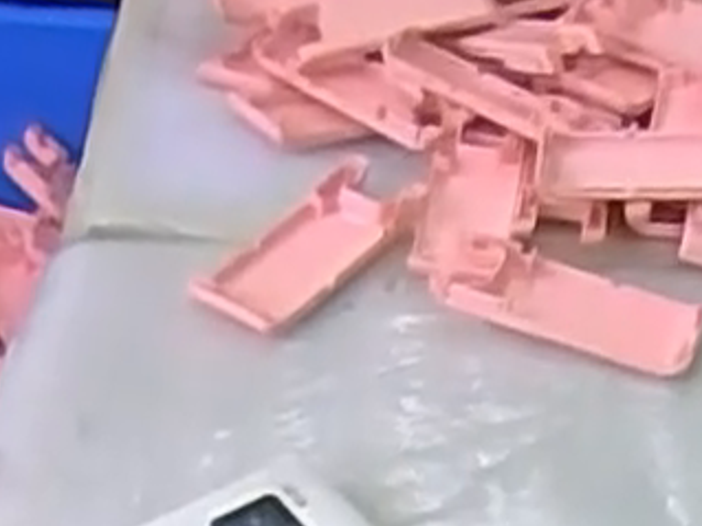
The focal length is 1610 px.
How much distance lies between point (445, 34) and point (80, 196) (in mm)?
182

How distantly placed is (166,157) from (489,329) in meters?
0.18

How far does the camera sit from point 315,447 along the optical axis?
566 mm

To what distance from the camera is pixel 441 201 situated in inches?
26.88

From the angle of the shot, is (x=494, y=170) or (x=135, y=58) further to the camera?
(x=135, y=58)

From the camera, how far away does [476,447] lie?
0.57 metres

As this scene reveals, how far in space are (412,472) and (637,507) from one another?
7.9cm

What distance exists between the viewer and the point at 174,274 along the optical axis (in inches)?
25.61

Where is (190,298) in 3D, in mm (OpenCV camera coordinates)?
(-60, 14, 629)

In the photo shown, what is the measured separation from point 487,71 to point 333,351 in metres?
0.18

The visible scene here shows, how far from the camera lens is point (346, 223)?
662mm

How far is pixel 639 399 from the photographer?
0.60m

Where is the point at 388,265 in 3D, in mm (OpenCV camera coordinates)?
(15, 1, 650)

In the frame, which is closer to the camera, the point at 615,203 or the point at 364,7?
the point at 615,203

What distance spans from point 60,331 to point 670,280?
0.24 meters

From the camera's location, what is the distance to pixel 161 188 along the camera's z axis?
697mm

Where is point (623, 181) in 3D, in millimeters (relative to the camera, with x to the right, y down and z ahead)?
(112, -34, 657)

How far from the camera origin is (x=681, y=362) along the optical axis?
1.996ft

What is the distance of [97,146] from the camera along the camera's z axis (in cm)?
73.2

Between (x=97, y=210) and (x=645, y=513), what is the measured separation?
0.910ft

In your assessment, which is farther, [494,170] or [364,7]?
[364,7]
